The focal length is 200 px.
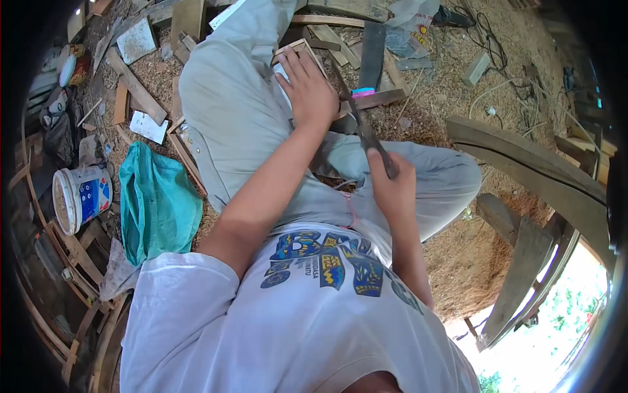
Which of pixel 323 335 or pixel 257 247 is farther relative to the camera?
pixel 257 247

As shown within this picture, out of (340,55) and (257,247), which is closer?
(257,247)

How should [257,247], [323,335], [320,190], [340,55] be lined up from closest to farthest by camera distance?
[323,335] < [257,247] < [320,190] < [340,55]

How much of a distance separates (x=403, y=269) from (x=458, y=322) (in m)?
2.266

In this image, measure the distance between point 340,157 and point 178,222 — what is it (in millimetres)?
613

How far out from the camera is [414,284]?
11.82 inches

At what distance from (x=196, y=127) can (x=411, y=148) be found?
49.4 cm

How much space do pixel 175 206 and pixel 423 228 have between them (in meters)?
0.785

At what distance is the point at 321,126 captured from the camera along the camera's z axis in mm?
333

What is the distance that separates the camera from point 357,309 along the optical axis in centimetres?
18.1

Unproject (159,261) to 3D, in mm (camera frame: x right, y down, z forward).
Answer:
(-185, 69, 174)

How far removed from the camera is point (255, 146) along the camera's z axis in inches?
12.04

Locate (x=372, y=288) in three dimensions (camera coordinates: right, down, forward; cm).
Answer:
(6.7, 10.4, 22.3)

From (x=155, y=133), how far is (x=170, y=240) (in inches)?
15.93

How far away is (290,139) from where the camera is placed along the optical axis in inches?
13.14

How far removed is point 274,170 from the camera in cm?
29.9

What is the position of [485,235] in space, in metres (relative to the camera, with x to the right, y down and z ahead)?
(0.983, 0.190, 0.853)

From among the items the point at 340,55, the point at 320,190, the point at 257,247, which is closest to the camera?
the point at 257,247

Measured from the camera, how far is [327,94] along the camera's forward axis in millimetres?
328

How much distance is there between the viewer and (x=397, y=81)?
0.531 meters

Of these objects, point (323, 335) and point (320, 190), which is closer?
point (323, 335)

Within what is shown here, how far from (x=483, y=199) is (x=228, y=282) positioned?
40.90 inches

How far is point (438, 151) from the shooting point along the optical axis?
451 mm
